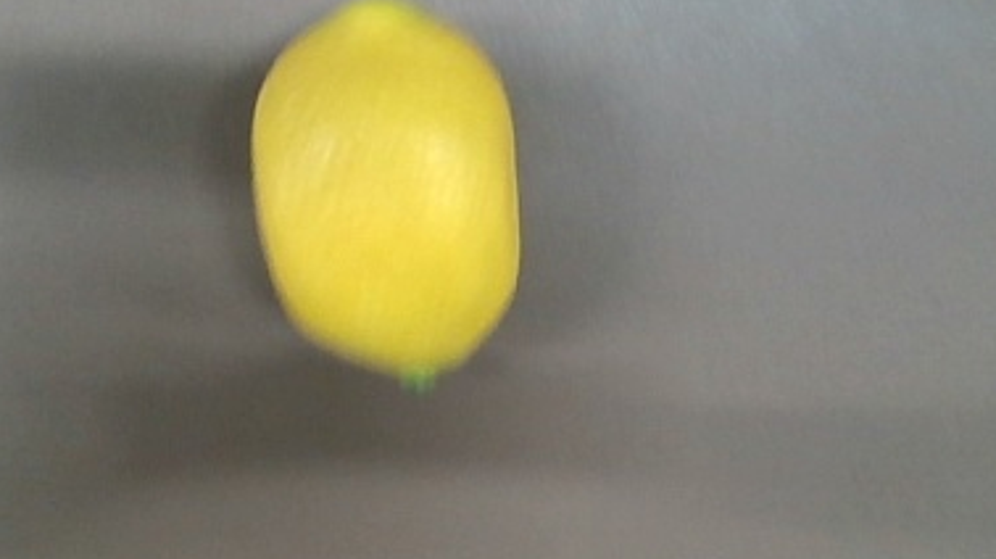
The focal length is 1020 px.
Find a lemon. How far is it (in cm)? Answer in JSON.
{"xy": [386, 188], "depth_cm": 20.3}
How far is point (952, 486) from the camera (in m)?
0.272
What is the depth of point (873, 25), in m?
0.250
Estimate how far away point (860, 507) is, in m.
0.274
